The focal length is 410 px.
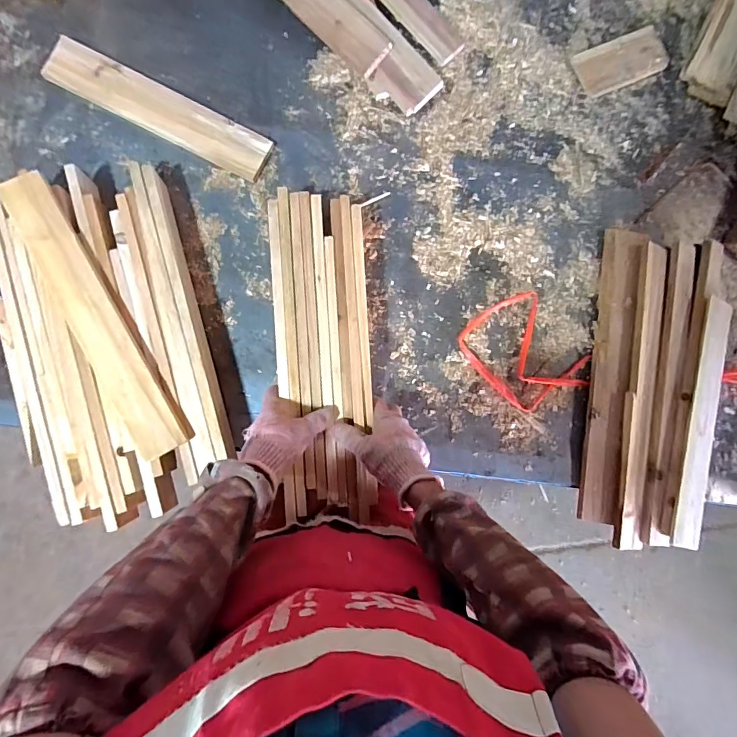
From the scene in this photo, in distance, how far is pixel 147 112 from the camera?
0.627m

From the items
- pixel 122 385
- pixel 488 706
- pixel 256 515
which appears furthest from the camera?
pixel 122 385

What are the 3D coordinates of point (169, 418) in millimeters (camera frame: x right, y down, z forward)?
(-264, 67, 548)

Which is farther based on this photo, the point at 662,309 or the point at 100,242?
the point at 662,309

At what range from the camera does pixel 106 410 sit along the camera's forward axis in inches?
21.63

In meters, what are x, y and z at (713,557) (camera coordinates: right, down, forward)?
(1.084, 0.594, 1.297)

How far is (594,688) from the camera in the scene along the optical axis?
293 mm

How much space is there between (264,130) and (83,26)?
31.1 centimetres

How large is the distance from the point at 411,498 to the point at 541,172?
582 millimetres

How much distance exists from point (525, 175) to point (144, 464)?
736 mm

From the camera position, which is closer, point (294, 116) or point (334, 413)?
point (334, 413)

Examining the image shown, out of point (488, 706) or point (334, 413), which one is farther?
point (334, 413)

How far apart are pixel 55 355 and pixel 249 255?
0.981ft

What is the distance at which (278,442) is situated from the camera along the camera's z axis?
47.8 cm

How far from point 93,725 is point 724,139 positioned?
3.698 ft

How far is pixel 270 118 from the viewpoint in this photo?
26.05 inches

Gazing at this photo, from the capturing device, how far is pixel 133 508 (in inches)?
22.13

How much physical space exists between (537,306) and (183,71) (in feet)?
2.220

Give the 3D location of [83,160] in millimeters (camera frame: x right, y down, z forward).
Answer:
(-428, -314, 622)

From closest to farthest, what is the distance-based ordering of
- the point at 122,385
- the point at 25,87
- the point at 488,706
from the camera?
the point at 488,706 < the point at 122,385 < the point at 25,87

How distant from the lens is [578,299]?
2.280 feet

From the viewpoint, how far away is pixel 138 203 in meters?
0.577

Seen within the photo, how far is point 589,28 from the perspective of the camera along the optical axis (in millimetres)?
731
